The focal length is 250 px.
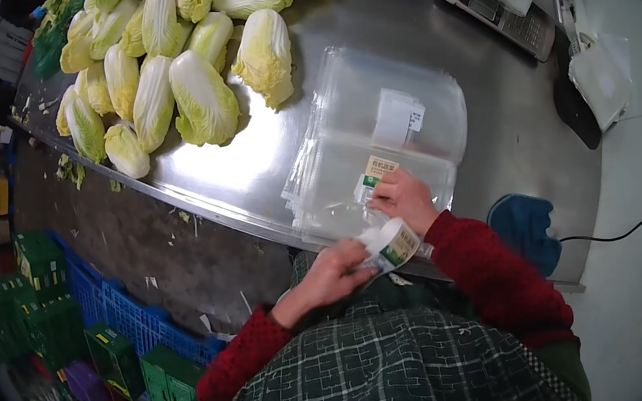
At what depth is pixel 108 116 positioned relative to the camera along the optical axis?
0.488 m

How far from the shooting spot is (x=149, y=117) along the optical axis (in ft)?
1.279

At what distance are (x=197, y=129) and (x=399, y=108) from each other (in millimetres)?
365

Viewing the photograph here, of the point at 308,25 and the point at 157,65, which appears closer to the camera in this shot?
the point at 157,65

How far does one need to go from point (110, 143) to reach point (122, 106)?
3.46 inches

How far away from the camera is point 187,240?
49.92 inches

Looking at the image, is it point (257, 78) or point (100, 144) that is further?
point (100, 144)

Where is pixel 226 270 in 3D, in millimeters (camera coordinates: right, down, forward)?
(-509, 385, 1276)

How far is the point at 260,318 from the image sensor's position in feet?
1.063

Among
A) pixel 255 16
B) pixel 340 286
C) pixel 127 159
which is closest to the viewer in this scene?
pixel 340 286

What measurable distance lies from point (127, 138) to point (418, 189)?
23.61 inches

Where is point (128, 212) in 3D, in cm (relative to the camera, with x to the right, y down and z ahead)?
(-123.8, 10.1, 128.0)

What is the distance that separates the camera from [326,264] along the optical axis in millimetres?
337

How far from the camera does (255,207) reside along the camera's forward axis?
1.544 ft

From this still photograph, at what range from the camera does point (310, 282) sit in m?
0.336

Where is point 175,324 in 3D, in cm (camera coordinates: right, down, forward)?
(-89.0, 78.1, 123.4)

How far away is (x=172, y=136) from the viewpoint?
1.603ft

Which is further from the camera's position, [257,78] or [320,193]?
[320,193]

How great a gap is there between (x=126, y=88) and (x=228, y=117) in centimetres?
27.8

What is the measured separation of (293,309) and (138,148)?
1.475ft

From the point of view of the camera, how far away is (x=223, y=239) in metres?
1.262

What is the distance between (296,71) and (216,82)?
0.163m

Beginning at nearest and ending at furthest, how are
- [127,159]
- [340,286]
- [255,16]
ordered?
[340,286], [255,16], [127,159]
